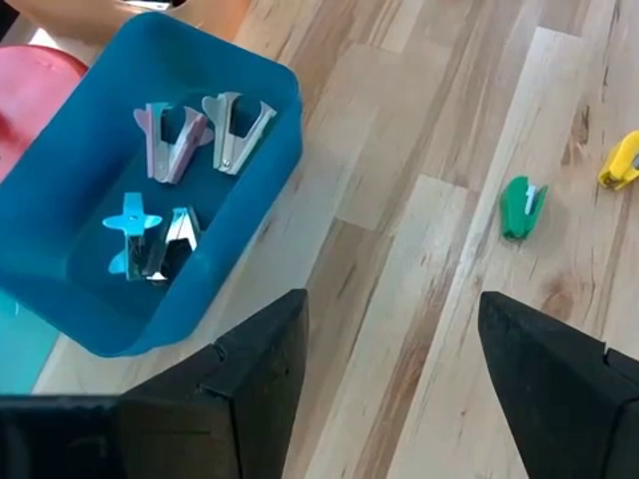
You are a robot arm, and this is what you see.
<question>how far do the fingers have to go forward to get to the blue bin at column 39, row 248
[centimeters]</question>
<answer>16.5cm</answer>
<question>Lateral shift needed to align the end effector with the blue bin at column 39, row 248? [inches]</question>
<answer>Left by 8.7in</answer>
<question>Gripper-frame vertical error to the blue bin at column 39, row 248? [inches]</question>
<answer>Down by 1.7in</answer>
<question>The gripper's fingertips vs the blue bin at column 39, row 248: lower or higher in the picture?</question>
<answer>Lower</answer>
